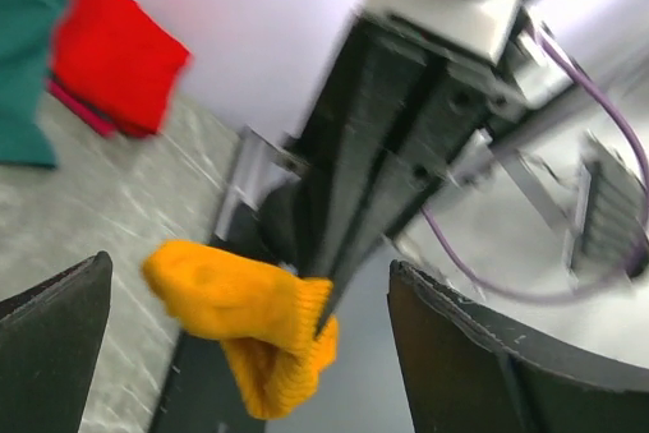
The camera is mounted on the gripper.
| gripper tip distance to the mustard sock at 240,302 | 15 millimetres |
